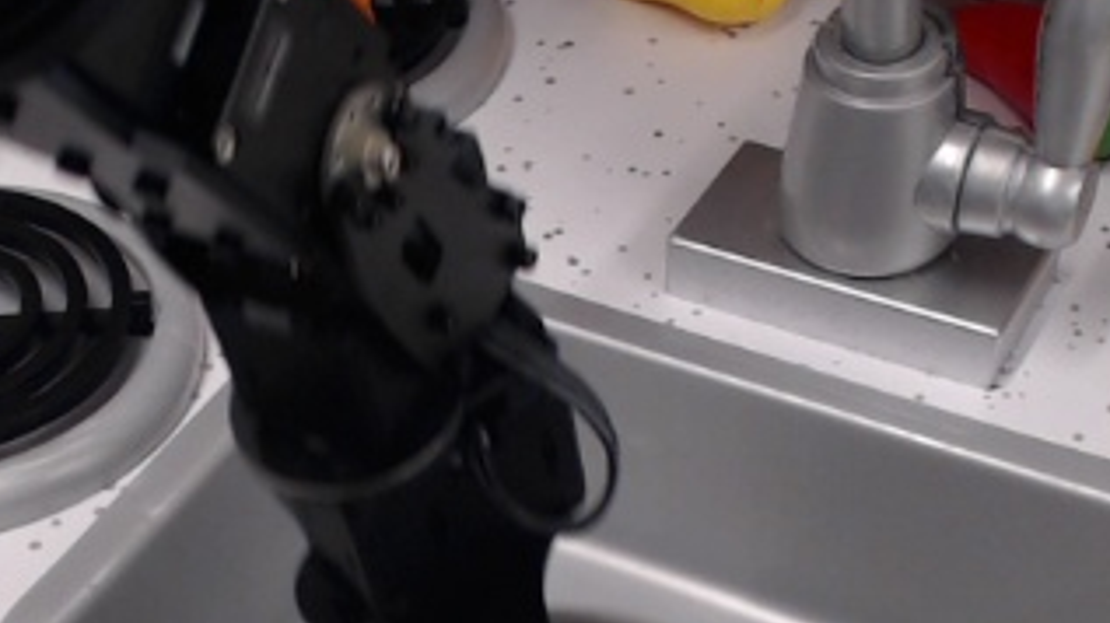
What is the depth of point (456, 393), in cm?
35.4
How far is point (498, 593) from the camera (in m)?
0.385
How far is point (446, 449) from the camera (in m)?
0.361
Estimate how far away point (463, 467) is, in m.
0.368
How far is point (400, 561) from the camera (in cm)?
37.6
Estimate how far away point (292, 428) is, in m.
0.352
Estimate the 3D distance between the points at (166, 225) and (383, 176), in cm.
4.3
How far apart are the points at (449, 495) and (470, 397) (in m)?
0.022
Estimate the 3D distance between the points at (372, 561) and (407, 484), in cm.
1.7
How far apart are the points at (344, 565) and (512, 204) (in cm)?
7.7
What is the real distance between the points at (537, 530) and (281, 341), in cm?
7.9
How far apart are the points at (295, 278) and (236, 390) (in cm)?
3.9
